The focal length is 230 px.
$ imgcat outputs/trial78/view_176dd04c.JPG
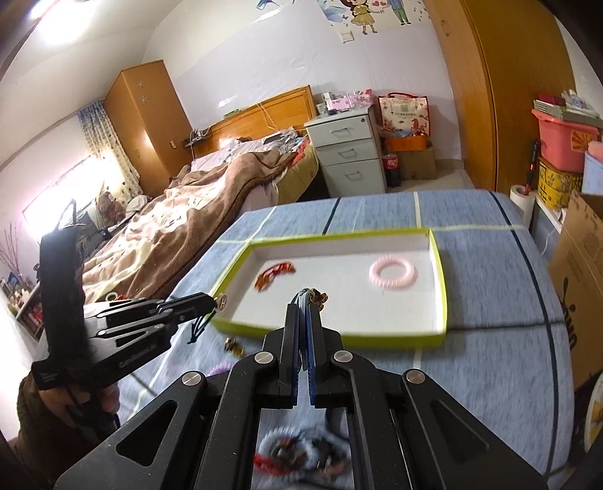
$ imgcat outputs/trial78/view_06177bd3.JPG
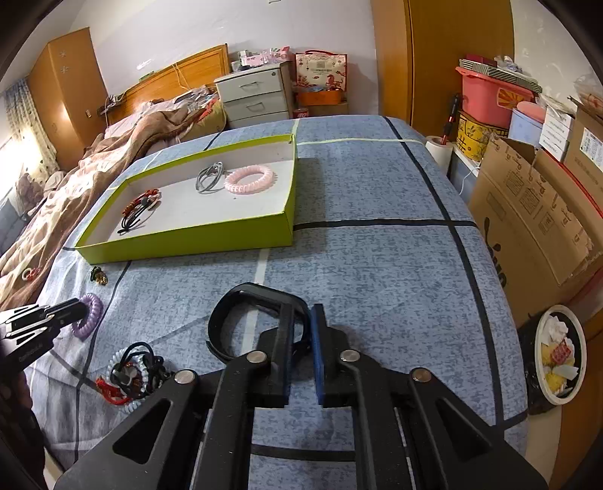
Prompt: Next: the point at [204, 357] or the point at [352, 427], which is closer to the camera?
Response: point at [352, 427]

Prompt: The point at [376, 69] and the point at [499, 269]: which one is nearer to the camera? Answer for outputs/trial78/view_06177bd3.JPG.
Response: point at [499, 269]

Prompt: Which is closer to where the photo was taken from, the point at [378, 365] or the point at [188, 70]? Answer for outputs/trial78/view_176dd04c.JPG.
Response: point at [378, 365]

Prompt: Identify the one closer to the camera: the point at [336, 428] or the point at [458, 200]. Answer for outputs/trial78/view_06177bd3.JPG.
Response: point at [336, 428]

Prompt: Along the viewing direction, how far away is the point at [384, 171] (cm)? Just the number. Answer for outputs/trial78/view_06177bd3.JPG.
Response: 22.6

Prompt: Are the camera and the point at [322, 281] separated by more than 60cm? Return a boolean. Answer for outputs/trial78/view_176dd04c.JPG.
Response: false

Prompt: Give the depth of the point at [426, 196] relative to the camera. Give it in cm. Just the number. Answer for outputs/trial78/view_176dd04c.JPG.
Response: 36.5

